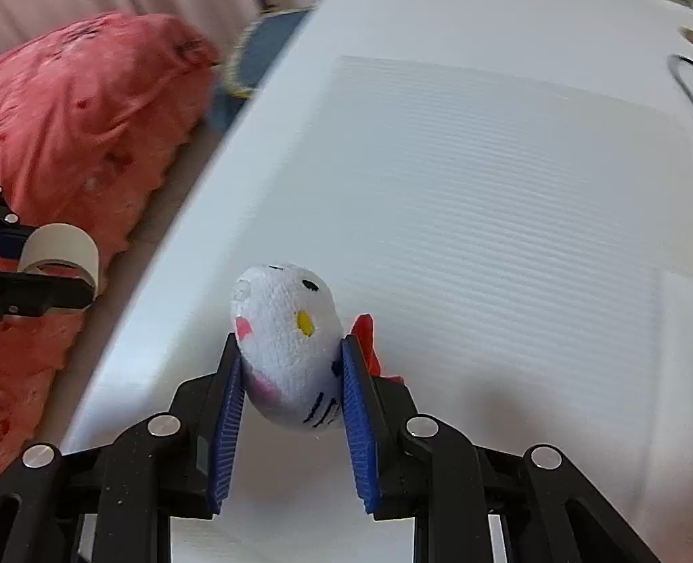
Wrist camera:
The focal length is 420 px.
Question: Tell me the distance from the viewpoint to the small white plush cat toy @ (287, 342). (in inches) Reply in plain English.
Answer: 4.6 in from the camera.

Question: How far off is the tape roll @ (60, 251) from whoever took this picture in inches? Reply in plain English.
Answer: 6.3 in or so.

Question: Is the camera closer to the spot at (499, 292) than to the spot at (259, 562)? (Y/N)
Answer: N

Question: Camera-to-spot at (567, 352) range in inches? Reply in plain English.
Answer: Close to 8.9 in.

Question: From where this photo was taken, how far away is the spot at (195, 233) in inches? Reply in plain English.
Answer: Approximately 12.5 in.

